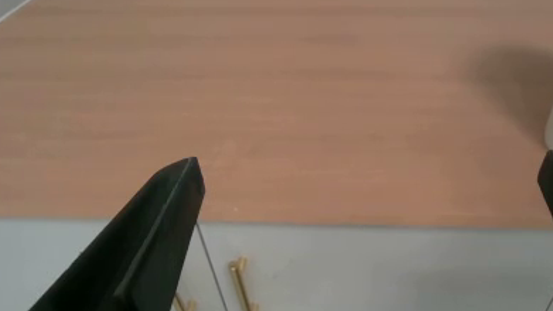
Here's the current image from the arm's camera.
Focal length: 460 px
Give me the range from the camera to the spot at pixel (526, 106). Report lengths in centimetres. Number only. 52.2
What's the distance to the spot at pixel (410, 243) from the camera position? Report lengths in centimetres. Number only. 43.3
Which of these two is further from the camera: the spot at pixel (228, 21), the spot at pixel (272, 291)? spot at pixel (228, 21)
